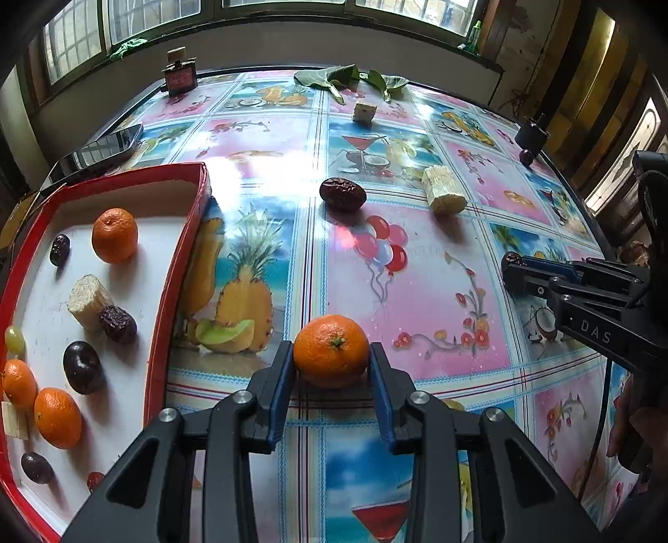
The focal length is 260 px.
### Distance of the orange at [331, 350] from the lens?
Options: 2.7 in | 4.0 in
4.0 in

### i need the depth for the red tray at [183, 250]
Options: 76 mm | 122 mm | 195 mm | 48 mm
122 mm

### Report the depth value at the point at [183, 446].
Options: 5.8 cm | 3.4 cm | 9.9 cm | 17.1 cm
5.8 cm

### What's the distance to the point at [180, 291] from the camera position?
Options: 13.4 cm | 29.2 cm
13.4 cm

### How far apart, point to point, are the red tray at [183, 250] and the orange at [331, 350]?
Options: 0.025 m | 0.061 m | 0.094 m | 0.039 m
0.094 m

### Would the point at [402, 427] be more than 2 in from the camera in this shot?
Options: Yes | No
Yes

